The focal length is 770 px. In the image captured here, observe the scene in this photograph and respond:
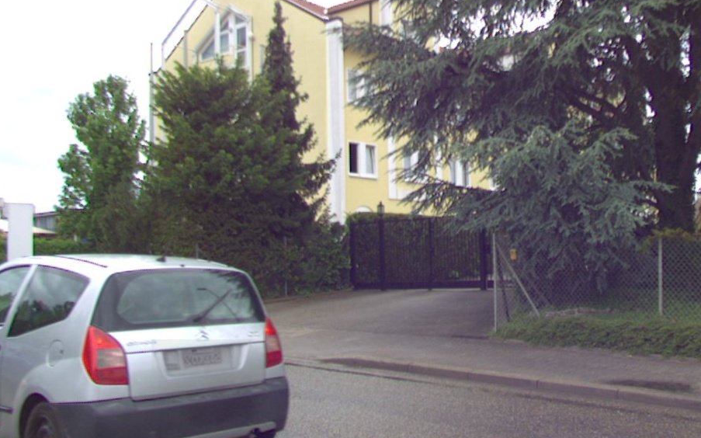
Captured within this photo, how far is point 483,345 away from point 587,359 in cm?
194

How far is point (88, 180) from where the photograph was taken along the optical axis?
4884 centimetres

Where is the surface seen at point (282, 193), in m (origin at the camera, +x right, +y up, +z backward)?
(-1.65, 0.61, -19.72)

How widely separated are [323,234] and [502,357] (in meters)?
11.0

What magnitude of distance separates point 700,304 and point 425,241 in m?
12.5

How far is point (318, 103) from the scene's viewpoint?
1341 inches

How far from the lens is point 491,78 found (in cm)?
1263

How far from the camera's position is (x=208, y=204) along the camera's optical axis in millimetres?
18187

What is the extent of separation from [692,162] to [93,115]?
4012 centimetres

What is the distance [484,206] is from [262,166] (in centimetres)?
651

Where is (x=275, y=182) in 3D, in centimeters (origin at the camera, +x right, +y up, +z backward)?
(-199, 96, -2108)

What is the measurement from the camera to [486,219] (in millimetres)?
13601

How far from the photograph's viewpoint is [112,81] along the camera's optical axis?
1881 inches

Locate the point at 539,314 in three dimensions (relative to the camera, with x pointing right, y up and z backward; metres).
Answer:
(2.80, -1.38, -11.27)

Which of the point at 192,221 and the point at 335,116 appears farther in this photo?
the point at 335,116

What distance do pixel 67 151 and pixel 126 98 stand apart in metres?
4.42

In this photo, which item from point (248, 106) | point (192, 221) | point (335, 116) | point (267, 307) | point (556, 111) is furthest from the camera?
point (335, 116)

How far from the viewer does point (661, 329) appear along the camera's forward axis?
32.1 feet

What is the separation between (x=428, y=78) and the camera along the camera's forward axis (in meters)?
12.2

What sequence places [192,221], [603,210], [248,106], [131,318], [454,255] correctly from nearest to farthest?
[131,318] → [603,210] → [192,221] → [248,106] → [454,255]

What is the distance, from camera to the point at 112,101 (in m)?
47.4

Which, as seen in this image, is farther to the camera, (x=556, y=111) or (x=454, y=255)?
(x=454, y=255)

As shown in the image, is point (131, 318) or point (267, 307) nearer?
point (131, 318)
